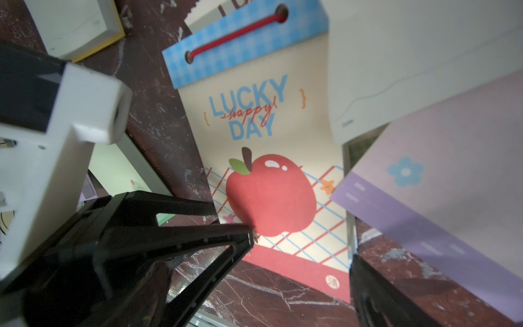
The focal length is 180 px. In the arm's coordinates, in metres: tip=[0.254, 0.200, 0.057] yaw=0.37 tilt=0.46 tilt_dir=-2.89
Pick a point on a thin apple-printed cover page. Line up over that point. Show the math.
Thin apple-printed cover page: pixel (257, 108)
Spot straight below the gripper: (280, 222)
Error right in the picture: about -0.015 m
Error up in the picture: about 0.069 m
Picture right, in the arm's axes = (cos(yaw), sin(yaw)) = (cos(0.37), sin(0.37)) = (0.932, 0.362)
Picture up, in the arm's axes = (-sin(yaw), cos(yaw)) = (-0.362, 0.932)
Move = error right * picture right + error up * picture up = -0.015 * (0.932, 0.362) + 0.069 * (-0.362, 0.932) = (-0.039, 0.059) m
Target = tip + move = (0.254, 0.200) + (-0.039, 0.059) = (0.215, 0.259) m
Distance to move = sqrt((-0.039)^2 + 0.059^2) = 0.071 m
Lined up before the move (within 0.02 m)? 0.071 >= 0.02, so no
